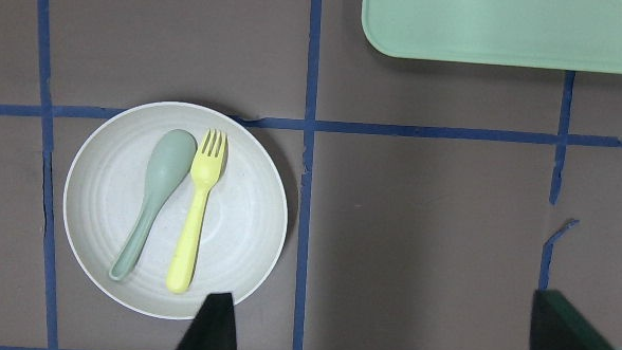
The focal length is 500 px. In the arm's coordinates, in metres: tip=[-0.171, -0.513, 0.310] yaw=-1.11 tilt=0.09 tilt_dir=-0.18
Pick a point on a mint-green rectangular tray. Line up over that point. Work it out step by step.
Mint-green rectangular tray: at (545, 0)
Spot straight below the gripper: (347, 182)
Error right in the image: about 0.179 m
Error up in the image: about 0.162 m
Image right, in the arm's axes = (cos(yaw), sin(yaw)) = (cos(-1.11), sin(-1.11)) = (0.445, -0.896)
Image up, in the arm's axes = (-sin(yaw), cos(yaw)) = (0.896, 0.445)
Move = error right * image right + error up * image up = 0.179 * (0.445, -0.896) + 0.162 * (0.896, 0.445) = (0.225, -0.088) m
Goal = tip + move = (-0.171, -0.513) + (0.225, -0.088) = (0.054, -0.601) m
Length of the move = sqrt(0.225^2 + (-0.088)^2) = 0.242 m
Lined up before the move (within 0.02 m)? 0.242 >= 0.02, so no
